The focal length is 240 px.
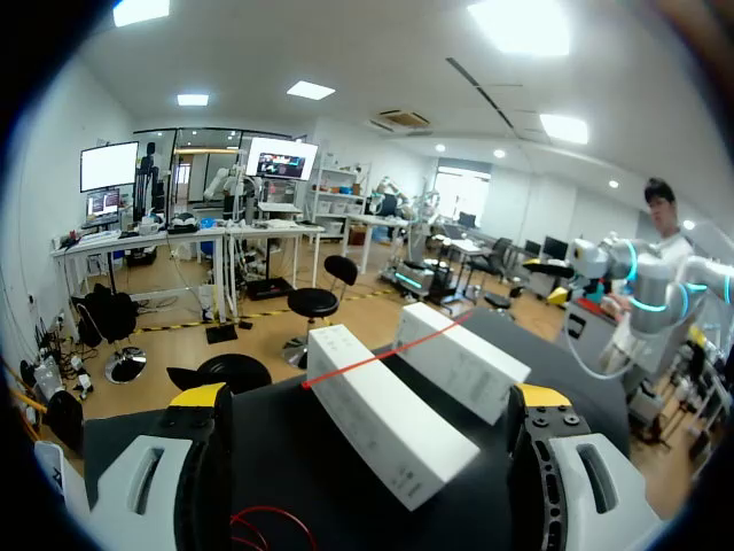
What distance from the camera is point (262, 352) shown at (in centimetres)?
150.7

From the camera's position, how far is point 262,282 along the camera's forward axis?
2353 mm

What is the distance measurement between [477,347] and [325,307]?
3.706 feet

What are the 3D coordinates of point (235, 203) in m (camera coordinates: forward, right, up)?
(2.345, -1.554, 0.909)

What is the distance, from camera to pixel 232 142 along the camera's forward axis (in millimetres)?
4090

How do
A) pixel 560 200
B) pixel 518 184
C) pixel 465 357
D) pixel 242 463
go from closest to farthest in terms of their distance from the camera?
pixel 242 463 → pixel 465 357 → pixel 560 200 → pixel 518 184

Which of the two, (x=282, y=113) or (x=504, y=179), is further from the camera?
(x=504, y=179)

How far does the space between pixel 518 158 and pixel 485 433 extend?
4.924m

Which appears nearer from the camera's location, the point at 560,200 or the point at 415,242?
the point at 415,242

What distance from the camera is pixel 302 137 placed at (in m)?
4.485

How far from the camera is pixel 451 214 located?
221.25 inches

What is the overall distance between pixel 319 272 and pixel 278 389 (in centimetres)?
283.5

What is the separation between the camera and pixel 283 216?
6.889 ft

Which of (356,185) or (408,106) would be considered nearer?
(408,106)

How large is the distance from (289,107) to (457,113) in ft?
9.422

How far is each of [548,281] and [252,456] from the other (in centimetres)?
516.3

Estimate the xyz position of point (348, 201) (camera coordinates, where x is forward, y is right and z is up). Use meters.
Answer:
(4.945, -0.517, 1.746)

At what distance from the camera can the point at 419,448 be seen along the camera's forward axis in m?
0.195

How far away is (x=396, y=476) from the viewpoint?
21.1cm

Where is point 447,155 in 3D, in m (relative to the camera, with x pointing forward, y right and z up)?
(5.058, 1.807, 3.074)

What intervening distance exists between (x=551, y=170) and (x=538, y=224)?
3.932 feet

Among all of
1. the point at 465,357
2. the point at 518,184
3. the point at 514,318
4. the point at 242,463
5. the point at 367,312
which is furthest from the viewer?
the point at 518,184

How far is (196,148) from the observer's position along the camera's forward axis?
3.665m
